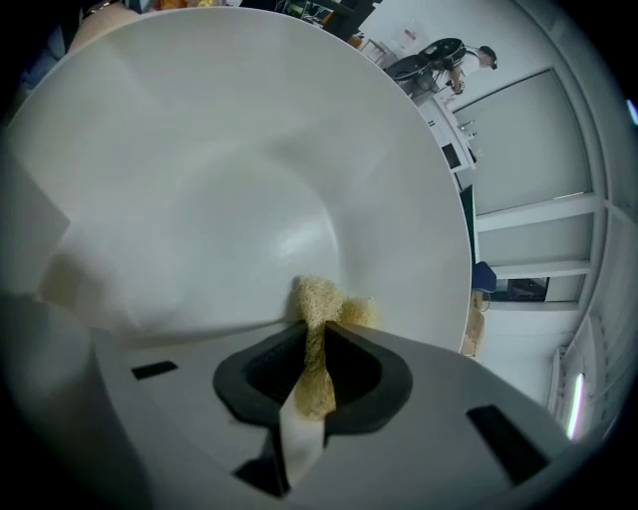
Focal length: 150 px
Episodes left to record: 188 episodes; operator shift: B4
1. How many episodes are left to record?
There are 188 episodes left to record.
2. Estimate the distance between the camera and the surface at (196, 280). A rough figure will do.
Close to 0.07 meters.
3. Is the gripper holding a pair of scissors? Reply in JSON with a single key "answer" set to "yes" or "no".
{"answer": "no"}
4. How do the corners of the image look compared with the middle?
The corners are dark, while the middle is brighter.
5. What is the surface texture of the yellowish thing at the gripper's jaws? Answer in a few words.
rough and porous
